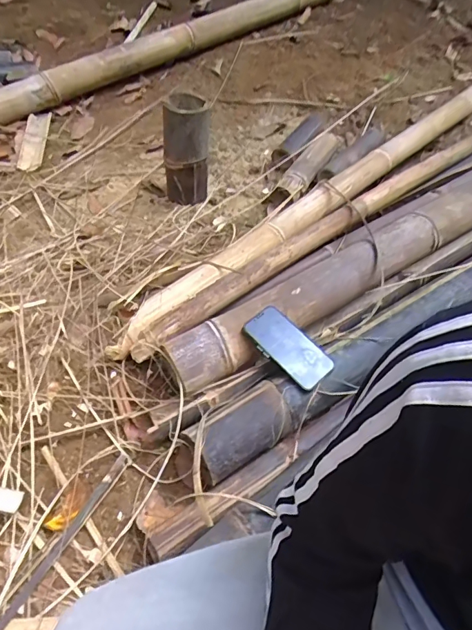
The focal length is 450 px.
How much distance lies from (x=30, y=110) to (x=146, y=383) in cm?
99.6

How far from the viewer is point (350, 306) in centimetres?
84.0

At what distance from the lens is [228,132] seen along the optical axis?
1290 millimetres

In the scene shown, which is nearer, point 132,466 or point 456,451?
point 456,451

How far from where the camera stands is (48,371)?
0.755 meters

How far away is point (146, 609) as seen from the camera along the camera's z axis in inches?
15.51

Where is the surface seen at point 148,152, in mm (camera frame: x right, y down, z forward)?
(-238, -444, 1221)

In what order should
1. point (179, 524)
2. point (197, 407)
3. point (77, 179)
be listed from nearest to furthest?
point (179, 524)
point (197, 407)
point (77, 179)

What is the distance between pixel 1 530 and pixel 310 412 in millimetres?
468

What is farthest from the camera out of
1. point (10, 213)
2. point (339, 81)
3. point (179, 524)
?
point (339, 81)

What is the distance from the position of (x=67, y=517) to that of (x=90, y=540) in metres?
0.044

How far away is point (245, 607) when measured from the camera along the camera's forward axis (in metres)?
0.399

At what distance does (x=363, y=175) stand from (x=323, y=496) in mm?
885

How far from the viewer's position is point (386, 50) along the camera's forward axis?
1575 millimetres

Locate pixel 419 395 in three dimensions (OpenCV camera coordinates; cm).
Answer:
(8.2, 3.6, 20.0)

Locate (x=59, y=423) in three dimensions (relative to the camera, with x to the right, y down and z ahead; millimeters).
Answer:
(-285, 175, 716)

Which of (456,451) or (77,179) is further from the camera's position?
(77,179)

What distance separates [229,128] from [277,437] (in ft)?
3.166

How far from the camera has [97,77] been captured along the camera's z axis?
1381mm

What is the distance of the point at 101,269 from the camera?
2.989 ft

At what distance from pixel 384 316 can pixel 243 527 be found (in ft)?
1.411

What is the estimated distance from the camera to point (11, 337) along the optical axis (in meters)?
0.789
